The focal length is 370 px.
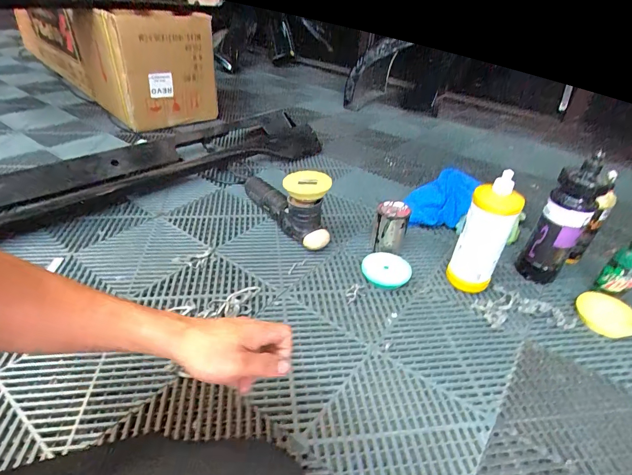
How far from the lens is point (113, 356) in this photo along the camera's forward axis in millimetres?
566

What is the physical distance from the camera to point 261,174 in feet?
3.90

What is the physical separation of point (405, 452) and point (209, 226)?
2.088 feet

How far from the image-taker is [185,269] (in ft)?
2.43

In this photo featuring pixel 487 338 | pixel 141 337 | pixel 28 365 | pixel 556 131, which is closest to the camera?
pixel 141 337

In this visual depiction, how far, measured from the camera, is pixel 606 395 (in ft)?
1.88

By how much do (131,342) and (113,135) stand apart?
1174 mm

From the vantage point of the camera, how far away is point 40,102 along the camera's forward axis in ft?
4.88

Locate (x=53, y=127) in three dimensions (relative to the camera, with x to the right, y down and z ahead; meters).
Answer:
(-0.965, -0.405, 1.360)

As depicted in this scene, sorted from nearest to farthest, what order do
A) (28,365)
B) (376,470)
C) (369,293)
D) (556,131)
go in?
(376,470) < (28,365) < (369,293) < (556,131)

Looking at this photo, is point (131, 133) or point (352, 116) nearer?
point (131, 133)

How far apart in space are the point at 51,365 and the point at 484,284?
75.2 centimetres

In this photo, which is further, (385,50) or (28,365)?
(385,50)

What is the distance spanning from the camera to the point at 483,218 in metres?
0.66

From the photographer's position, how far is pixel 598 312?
2.300ft

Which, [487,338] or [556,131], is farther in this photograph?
[556,131]

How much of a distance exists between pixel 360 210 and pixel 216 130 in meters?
0.73

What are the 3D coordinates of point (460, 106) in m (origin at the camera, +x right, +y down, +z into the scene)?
(0.873, -0.791, 2.240)

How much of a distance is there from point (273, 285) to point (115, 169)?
23.06 inches

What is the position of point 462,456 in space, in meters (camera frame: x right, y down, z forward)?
(0.192, 0.286, 0.484)

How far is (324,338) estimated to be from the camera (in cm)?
62.2

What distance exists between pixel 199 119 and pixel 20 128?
61.7 centimetres

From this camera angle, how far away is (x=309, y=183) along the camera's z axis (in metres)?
0.77
